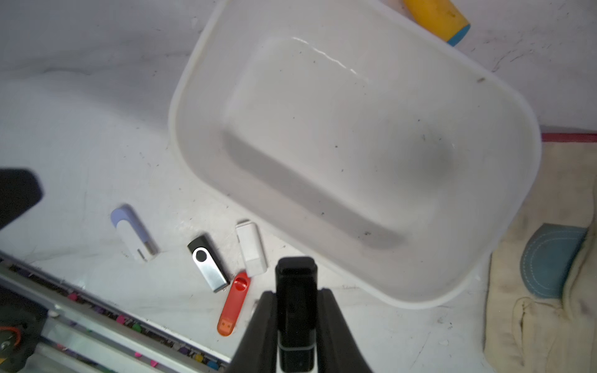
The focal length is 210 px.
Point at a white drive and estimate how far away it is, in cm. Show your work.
Position in the image: (251, 247)
Edges: (245, 220), (259, 274)
Span in pixels = sqrt((259 - 245)**2 + (274 - 220)**2) = 56 px
Actual span ~ 5.3 cm
Depth = focal length * actual span / span in pixels = 210 * 5.3 / 56 = 19.9 cm
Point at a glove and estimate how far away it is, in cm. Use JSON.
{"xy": [533, 338], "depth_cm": 20.4}
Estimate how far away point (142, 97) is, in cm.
21.0
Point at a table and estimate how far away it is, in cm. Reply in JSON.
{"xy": [96, 129], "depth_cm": 21.3}
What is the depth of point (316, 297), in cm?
8.4
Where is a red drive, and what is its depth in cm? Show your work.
Position in the image: (234, 303)
Edges: (222, 336), (245, 272)
Span in pixels = sqrt((245 - 222)**2 + (336 - 272)**2) = 68 px
Actual span ~ 6.6 cm
Depth = focal length * actual span / span in pixels = 210 * 6.6 / 68 = 20.4 cm
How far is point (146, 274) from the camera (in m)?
0.220
